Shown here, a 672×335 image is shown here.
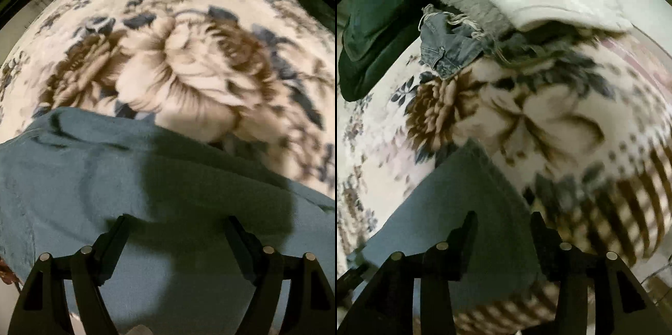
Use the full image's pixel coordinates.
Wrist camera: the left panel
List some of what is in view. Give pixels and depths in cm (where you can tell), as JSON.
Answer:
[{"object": "teal pants", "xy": [71, 167]}, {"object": "floral blanket", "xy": [200, 64], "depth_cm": 11.6}]

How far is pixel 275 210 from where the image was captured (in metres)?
0.102

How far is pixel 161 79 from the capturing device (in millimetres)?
122

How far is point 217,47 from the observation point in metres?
0.113

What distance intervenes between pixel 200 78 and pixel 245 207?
0.111 metres

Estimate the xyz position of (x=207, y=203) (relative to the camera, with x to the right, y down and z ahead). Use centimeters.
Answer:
(2.8, 2.6, 10.9)

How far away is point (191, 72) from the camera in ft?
0.388

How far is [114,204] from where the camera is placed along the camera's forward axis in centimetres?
11.5

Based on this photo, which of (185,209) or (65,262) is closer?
(65,262)

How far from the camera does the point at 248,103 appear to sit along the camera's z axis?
0.114 metres

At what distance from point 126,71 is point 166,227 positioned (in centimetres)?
14.1

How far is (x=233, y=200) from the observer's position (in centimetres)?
10.8

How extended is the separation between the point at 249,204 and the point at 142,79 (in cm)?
13.6

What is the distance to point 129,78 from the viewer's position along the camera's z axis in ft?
0.409

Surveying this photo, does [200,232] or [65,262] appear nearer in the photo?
[65,262]

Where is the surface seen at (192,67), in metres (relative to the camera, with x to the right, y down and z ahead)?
(0.021, -0.087, 0.117)

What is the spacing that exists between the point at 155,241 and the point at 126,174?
5.4 centimetres
